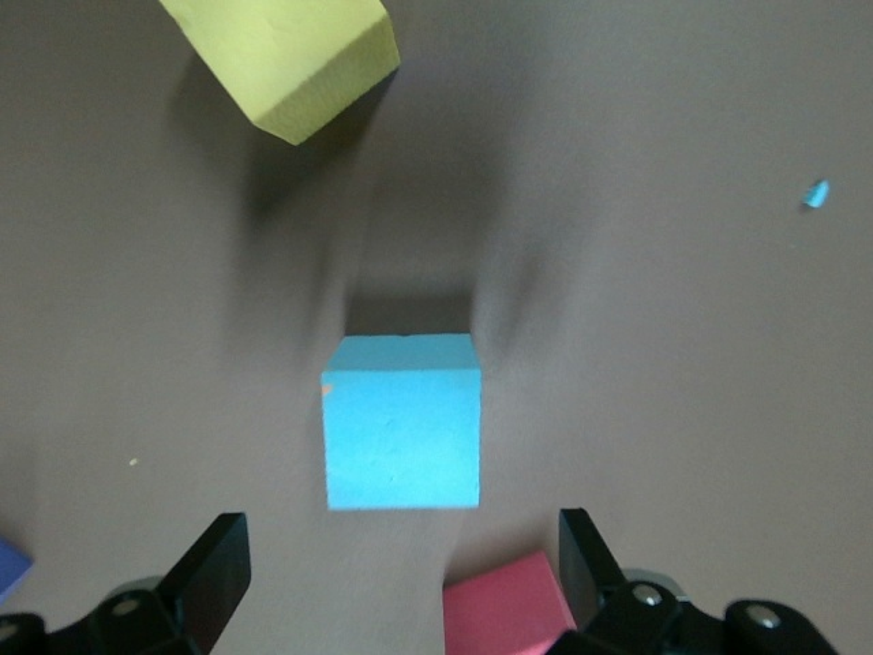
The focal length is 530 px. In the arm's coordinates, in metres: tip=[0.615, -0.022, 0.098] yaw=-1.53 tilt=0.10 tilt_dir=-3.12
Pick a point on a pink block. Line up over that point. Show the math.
Pink block: pixel (510, 610)
Where the gripper would land: (411, 457)
Error right in the picture ≈ 0.044 m
Error up in the picture ≈ -0.092 m
Picture right, in the arm's axes = (cos(yaw), sin(yaw)) = (cos(-1.53), sin(-1.53)) = (0.041, -0.999)
Picture up, in the arm's axes = (-sin(yaw), cos(yaw)) = (0.999, 0.041)
Move = error right * picture right + error up * picture up = 0.044 * (0.041, -0.999) + (-0.092) * (0.999, 0.041) = (-0.090, -0.048) m
New position = tip + move = (0.615, -0.022) + (-0.090, -0.048) = (0.525, -0.070) m
Distance to move = sqrt((-0.090)^2 + (-0.048)^2) = 0.102 m
Lined up before the move (within 0.02 m)? 0.102 >= 0.02, so no
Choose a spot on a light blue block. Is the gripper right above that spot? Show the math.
Light blue block: pixel (401, 395)
Where the gripper would land: (411, 457)
Error right in the picture ≈ -0.003 m
Error up in the picture ≈ 0.026 m
Picture right, in the arm's axes = (cos(yaw), sin(yaw)) = (cos(-1.53), sin(-1.53)) = (0.041, -0.999)
Picture up, in the arm's axes = (-sin(yaw), cos(yaw)) = (0.999, 0.041)
Move = error right * picture right + error up * picture up = -0.003 * (0.041, -0.999) + 0.026 * (0.999, 0.041) = (0.026, 0.004) m
New position = tip + move = (0.615, -0.022) + (0.026, 0.004) = (0.641, -0.018) m
Distance to move = sqrt(0.026^2 + 0.004^2) = 0.026 m
Lined up (within 0.02 m)? 0.026 >= 0.02, so no
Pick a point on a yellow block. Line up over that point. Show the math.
Yellow block: pixel (295, 60)
Where the gripper would land: (411, 457)
Error right in the picture ≈ -0.035 m
Error up in the picture ≈ 0.145 m
Picture right, in the arm's axes = (cos(yaw), sin(yaw)) = (cos(-1.53), sin(-1.53)) = (0.041, -0.999)
Picture up, in the arm's axes = (-sin(yaw), cos(yaw)) = (0.999, 0.041)
Move = error right * picture right + error up * picture up = -0.035 * (0.041, -0.999) + 0.145 * (0.999, 0.041) = (0.143, 0.041) m
New position = tip + move = (0.615, -0.022) + (0.143, 0.041) = (0.758, 0.019) m
Distance to move = sqrt(0.143^2 + 0.041^2) = 0.149 m
Lined up before the move (within 0.02 m)? 0.149 >= 0.02, so no
